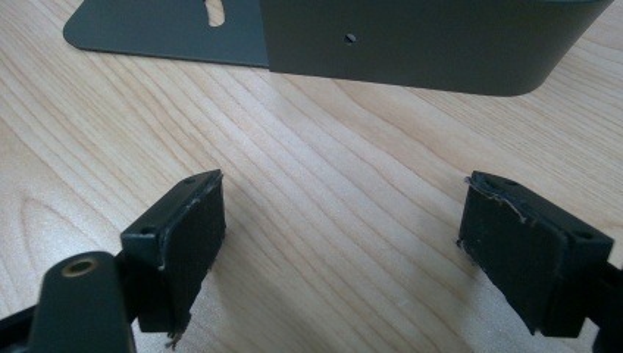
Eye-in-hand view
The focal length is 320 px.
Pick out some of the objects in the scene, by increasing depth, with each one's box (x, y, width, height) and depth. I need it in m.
1. black metal bracket: [0, 171, 225, 182], 0.051 m
2. black metal bracket: [457, 172, 166, 181], 0.063 m
3. black metal bracket: [63, 0, 550, 96], 0.113 m

